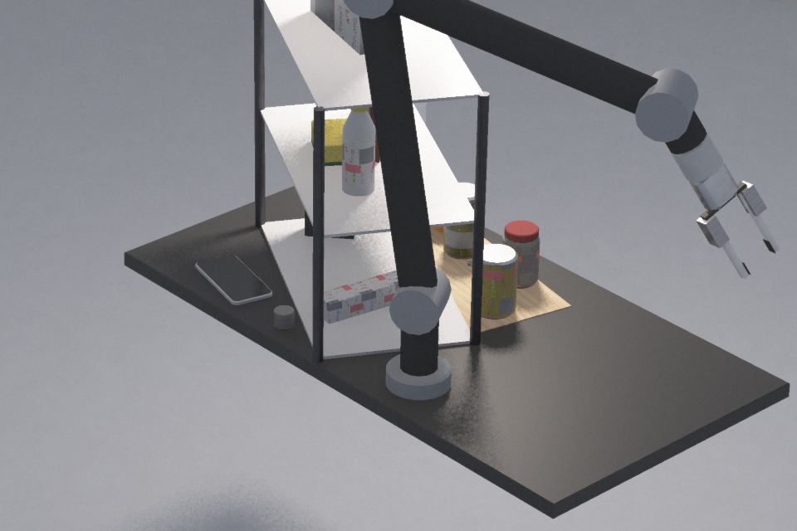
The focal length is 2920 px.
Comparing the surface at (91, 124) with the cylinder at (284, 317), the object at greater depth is the surface at (91, 124).
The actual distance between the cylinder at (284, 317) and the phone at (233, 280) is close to 0.2 meters.
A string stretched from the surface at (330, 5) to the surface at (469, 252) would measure 0.5 meters.
